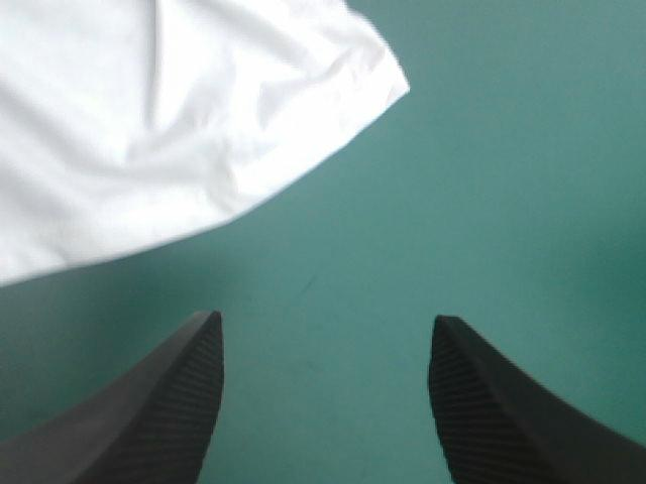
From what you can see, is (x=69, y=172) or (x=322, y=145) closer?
(x=69, y=172)

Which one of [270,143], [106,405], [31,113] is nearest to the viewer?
[106,405]

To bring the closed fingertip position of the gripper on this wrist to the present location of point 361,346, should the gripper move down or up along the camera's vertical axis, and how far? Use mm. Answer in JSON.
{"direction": "down", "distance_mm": 45}

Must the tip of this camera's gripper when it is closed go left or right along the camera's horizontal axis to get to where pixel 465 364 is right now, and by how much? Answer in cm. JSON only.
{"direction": "right", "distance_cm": 2.6}

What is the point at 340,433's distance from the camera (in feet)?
0.961

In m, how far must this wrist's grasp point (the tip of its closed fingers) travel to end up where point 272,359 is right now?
0.167

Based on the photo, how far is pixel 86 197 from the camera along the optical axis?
24.3 centimetres

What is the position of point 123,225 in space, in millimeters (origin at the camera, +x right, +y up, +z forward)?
(-99, -4, 250)

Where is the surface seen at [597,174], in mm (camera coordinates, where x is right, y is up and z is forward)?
(200, 32, 367)

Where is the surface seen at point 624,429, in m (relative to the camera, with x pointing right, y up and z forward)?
(0.221, -0.155, 0.368)

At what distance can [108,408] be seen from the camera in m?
0.077

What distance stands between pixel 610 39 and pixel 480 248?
194mm

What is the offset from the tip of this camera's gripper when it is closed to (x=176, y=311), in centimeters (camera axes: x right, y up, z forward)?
(-7.8, -1.7, 14.0)

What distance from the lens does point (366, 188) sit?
301 millimetres

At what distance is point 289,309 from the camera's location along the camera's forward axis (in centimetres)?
28.3

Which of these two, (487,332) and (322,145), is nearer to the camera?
(322,145)

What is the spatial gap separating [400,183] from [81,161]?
17.8 centimetres

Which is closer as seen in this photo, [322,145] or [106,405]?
[106,405]

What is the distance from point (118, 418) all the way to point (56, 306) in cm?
19.6

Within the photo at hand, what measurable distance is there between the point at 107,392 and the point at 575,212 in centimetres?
35.2

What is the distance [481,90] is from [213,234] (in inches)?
7.87

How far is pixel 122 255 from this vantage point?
0.829 ft

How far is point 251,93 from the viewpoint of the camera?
0.886ft

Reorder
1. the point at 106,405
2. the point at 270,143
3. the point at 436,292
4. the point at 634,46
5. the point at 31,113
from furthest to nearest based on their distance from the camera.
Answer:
the point at 634,46
the point at 436,292
the point at 270,143
the point at 31,113
the point at 106,405

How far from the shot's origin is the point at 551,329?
0.348 m

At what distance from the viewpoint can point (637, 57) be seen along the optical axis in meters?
0.385

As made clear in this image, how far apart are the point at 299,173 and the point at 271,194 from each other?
0.020 metres
